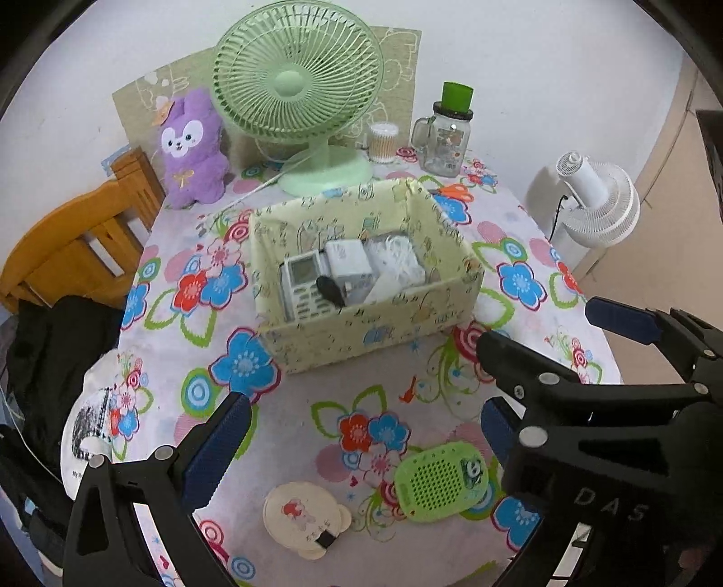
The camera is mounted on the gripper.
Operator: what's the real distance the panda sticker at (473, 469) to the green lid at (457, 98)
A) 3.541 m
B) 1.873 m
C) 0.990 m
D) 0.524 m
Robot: D) 0.524 m
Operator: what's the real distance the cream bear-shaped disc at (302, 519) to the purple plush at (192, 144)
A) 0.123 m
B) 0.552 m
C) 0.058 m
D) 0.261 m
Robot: B) 0.552 m
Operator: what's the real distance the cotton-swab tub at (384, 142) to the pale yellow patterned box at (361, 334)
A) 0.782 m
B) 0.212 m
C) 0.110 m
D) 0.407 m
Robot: D) 0.407 m
